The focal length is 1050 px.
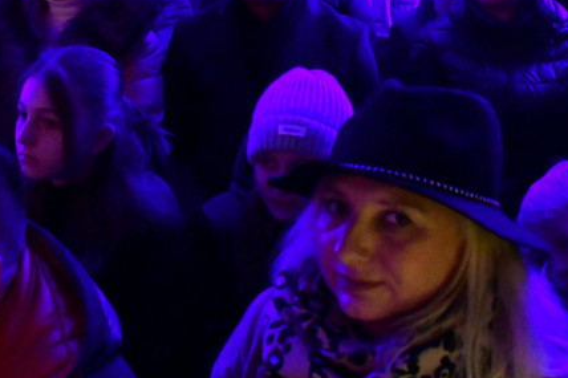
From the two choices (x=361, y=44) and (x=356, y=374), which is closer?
(x=356, y=374)

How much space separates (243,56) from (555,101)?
860 mm

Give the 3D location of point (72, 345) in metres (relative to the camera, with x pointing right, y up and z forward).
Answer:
(-0.29, -0.21, 1.44)

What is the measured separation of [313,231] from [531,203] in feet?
2.32

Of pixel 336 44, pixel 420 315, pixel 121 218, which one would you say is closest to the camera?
pixel 420 315

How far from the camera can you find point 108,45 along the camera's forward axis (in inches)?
113

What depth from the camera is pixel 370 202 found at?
1.39 m

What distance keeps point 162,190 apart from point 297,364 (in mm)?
880

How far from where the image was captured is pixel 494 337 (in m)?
1.38

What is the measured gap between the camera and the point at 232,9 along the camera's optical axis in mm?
2968

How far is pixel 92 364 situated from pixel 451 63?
1724 mm

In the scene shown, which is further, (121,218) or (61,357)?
(121,218)

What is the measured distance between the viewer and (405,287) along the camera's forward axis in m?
1.37

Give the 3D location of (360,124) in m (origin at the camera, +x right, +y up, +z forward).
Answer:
(0.10, 0.09, 1.41)

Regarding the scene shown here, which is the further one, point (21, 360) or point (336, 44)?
point (336, 44)

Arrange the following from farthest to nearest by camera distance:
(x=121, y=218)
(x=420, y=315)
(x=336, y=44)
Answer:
(x=336, y=44), (x=121, y=218), (x=420, y=315)

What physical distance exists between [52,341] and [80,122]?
2.58ft

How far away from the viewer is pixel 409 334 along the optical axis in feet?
4.52

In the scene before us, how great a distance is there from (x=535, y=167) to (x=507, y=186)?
10cm

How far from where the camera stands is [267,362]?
1439 mm

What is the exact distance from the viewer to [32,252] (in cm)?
151

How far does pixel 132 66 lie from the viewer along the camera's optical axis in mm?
2900

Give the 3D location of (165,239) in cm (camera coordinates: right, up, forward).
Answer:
(-24, -10, 213)
